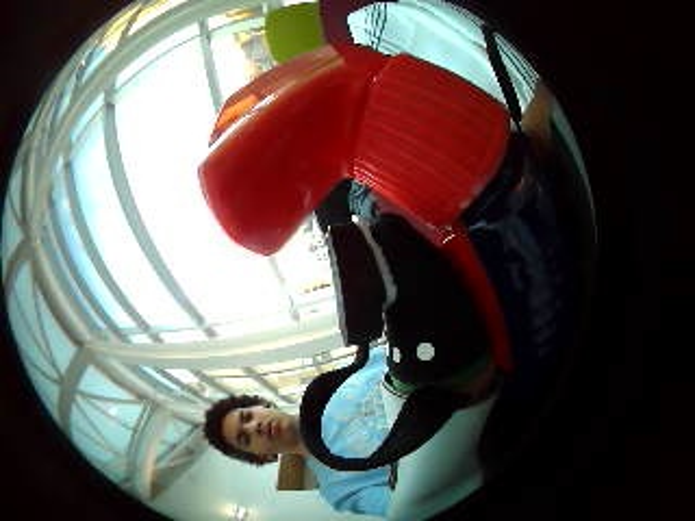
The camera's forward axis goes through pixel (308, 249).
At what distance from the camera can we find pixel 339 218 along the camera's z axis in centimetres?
75.0

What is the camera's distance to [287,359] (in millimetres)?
1298

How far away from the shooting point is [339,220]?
0.75 metres

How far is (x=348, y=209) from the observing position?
0.74 metres
